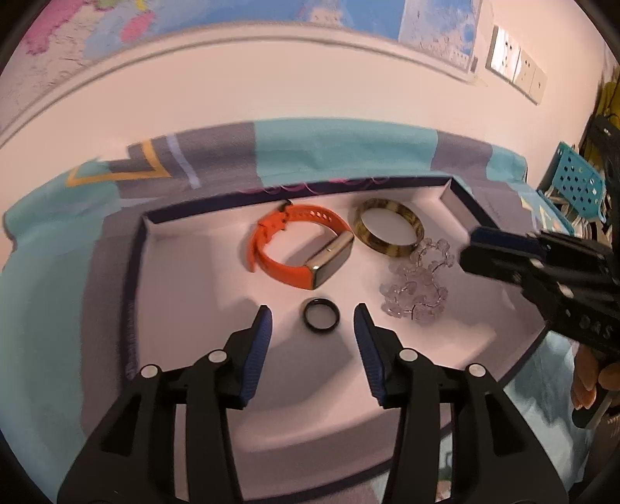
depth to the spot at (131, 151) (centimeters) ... 18.1
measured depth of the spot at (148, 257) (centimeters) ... 14.2
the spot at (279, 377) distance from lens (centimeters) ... 11.6
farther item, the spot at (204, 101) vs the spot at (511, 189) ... spot at (511, 189)
